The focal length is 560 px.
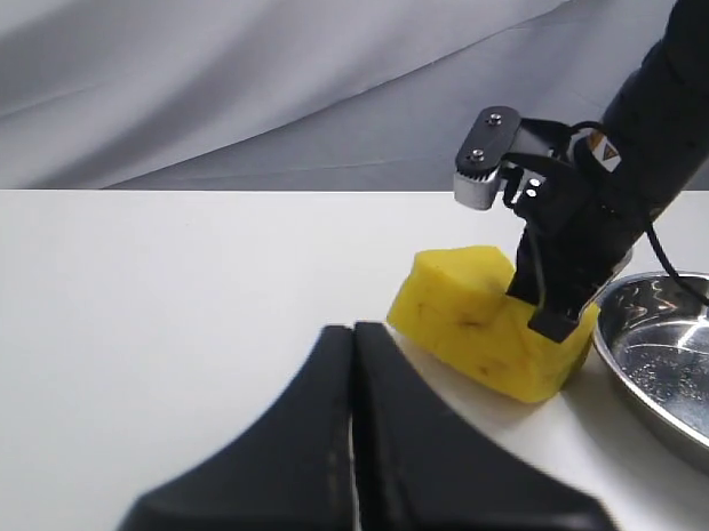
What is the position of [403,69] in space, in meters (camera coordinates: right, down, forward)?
(0.064, -0.257, 0.727)

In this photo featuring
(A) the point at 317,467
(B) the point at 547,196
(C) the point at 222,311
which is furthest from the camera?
(C) the point at 222,311

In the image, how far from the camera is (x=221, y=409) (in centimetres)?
36.9

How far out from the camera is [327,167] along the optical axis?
2.560 ft

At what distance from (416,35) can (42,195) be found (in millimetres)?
482

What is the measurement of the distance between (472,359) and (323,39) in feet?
1.47

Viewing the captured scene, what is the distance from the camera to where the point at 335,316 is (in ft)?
1.50

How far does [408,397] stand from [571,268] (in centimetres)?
27.1

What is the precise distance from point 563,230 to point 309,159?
492 mm

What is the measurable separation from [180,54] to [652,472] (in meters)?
0.57

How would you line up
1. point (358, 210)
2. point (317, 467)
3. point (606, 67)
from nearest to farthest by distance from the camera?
point (317, 467), point (358, 210), point (606, 67)

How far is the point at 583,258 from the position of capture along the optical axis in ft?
1.06

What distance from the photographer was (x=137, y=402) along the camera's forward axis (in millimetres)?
371

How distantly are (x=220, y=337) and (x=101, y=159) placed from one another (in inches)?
13.20

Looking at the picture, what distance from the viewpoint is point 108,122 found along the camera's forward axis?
2.032ft

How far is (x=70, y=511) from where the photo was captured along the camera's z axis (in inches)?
11.99

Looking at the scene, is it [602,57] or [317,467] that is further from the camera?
[602,57]

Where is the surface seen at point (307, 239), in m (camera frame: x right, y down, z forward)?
(-0.048, -0.027, 0.565)

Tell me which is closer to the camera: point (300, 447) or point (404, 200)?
point (300, 447)

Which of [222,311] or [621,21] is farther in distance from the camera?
[621,21]

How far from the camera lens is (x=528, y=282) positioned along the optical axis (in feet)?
1.18

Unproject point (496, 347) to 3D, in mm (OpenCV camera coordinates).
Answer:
(93, 54, 375)

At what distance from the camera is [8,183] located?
0.63 meters
